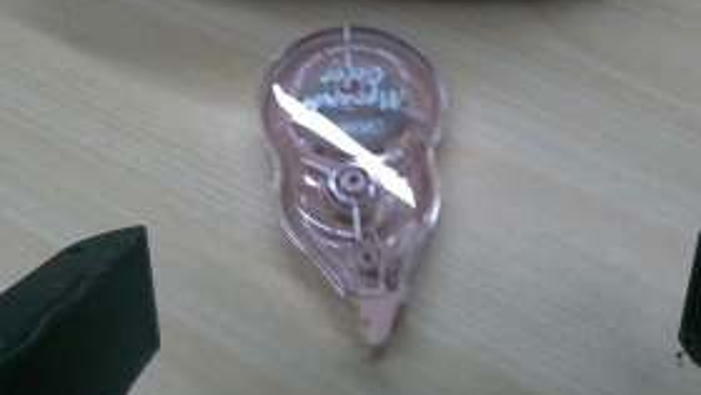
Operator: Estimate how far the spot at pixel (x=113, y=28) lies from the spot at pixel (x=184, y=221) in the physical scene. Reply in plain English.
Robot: ~3.2 inches
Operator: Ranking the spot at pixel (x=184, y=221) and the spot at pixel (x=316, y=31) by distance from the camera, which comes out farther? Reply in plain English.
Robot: The spot at pixel (x=316, y=31) is more distant.
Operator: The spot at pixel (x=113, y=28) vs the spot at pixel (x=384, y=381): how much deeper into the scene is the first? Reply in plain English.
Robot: About 2.0 inches further away.
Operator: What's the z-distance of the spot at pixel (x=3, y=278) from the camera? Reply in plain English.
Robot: That's 5.6 inches.
